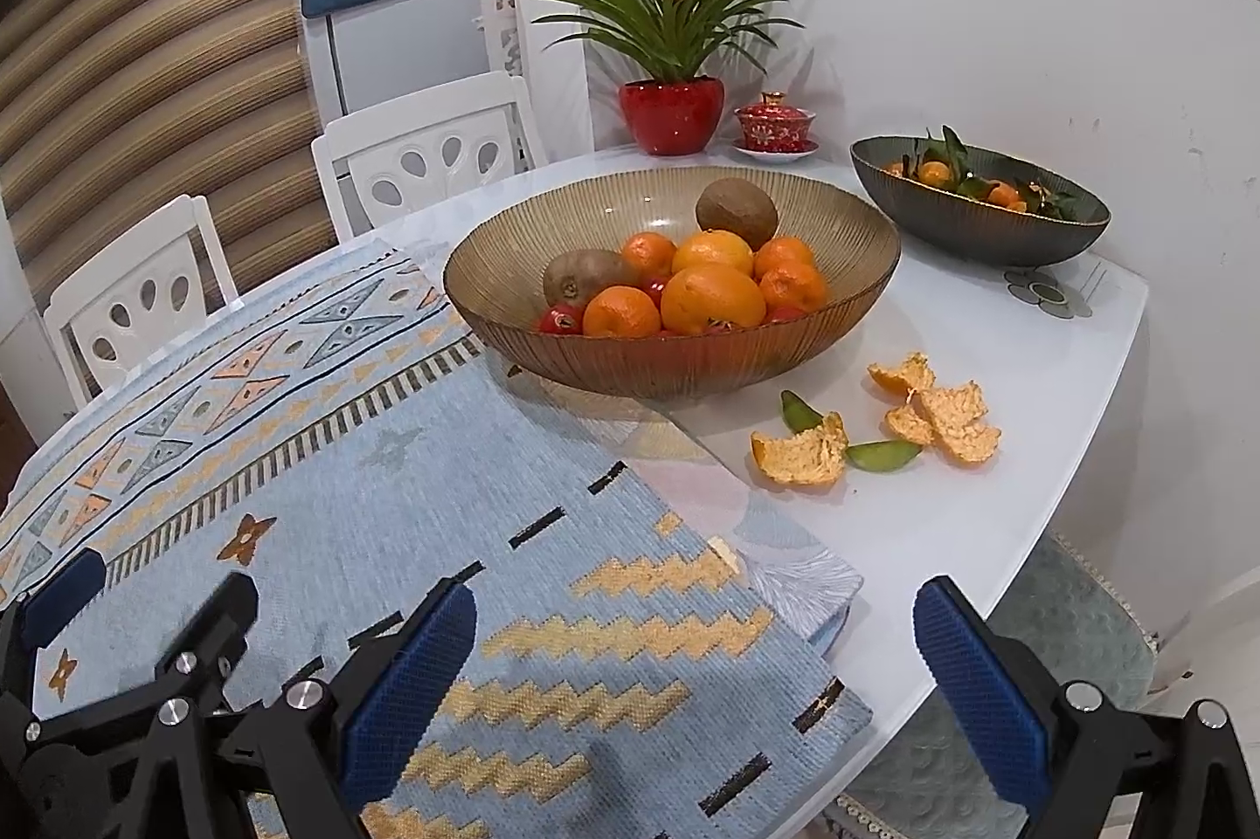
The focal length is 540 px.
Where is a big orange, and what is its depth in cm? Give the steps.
Location: (705, 297)
Opposite edges: (660, 303), (759, 291)
Size in the image = √((759 - 660)² + (303 - 291)²) = 100 px
True size ≈ 5.5 cm
Distance = focal length · true size / size in the image = 540 · 5.5 / 100 = 29.7 cm
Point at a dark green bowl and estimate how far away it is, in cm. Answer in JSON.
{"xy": [986, 234], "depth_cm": 36.1}
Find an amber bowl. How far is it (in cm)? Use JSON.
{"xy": [496, 265], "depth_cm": 33.8}
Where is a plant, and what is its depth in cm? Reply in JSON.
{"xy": [667, 21], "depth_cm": 57.1}
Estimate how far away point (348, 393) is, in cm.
29.9
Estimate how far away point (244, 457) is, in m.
0.261
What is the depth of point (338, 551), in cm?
20.7
